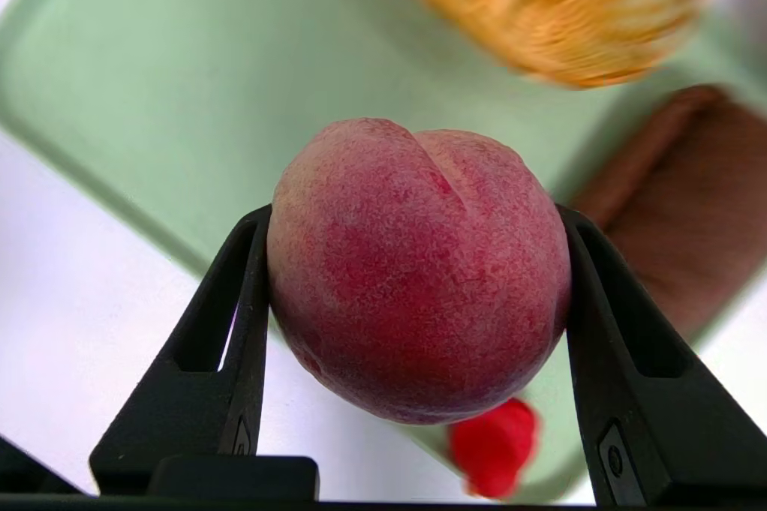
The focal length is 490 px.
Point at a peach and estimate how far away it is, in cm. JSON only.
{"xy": [418, 257], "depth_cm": 8.6}
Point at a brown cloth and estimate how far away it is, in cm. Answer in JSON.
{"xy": [698, 198], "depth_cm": 20.9}
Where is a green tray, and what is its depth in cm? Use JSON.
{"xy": [168, 76], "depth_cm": 25.0}
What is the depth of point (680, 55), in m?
0.261
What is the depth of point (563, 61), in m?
0.224
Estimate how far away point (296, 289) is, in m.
0.093
